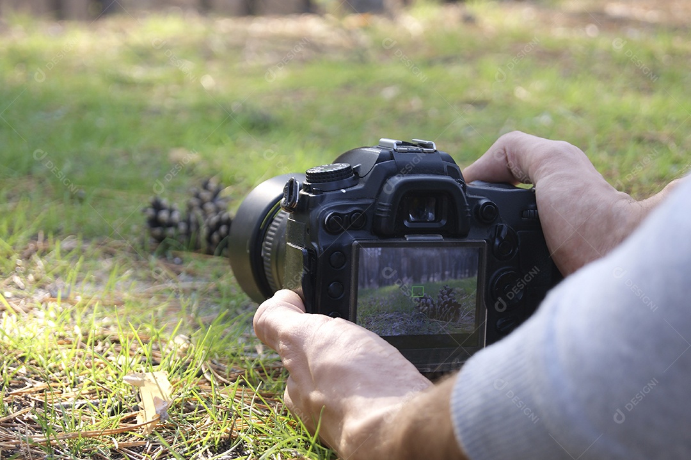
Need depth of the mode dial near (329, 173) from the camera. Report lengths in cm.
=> Roughly 51.5 cm from the viewpoint.
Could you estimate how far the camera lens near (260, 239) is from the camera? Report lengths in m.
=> Around 0.588 m.
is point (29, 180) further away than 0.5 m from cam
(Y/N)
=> Y
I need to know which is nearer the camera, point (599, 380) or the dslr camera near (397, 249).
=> That's point (599, 380).
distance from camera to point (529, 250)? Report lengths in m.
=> Roughly 0.547 m.
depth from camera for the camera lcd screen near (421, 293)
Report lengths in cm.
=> It's roughly 51.4 cm from the lens.
